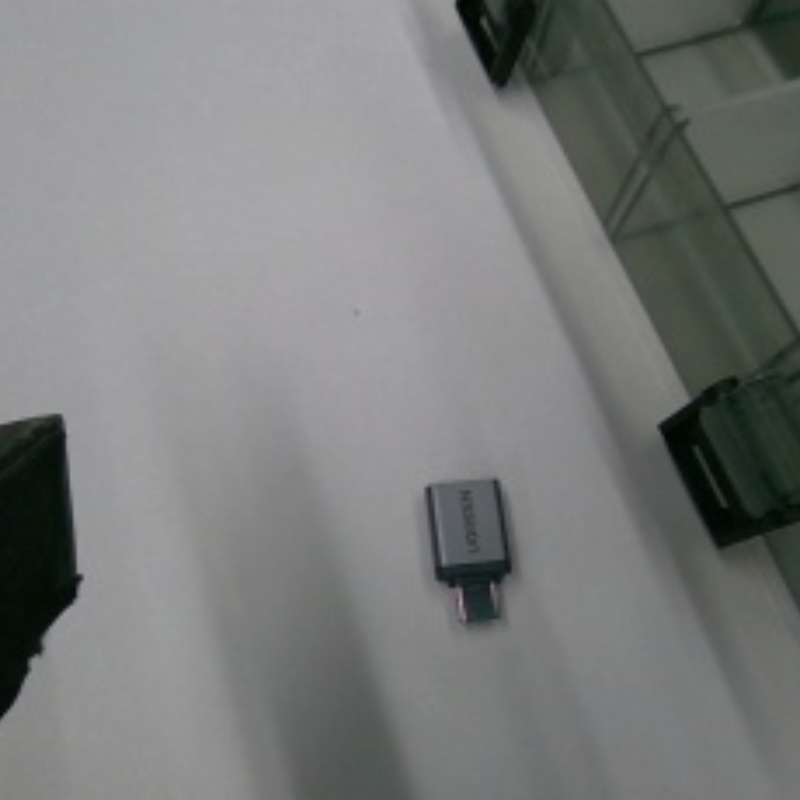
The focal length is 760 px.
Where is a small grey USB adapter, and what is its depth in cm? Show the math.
Position in the image: (464, 502)
Edges: (462, 481), (479, 619)
Apparent size = √((479 − 462)² + (619 − 481)²) = 139 px
Physical size ≈ 2.6 cm
Depth = focal length × physical size ÷ apparent size = 760 × 2.6 ÷ 139 = 14.2 cm
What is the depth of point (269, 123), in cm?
18.8
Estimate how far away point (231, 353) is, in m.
0.17
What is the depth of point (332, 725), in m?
0.14
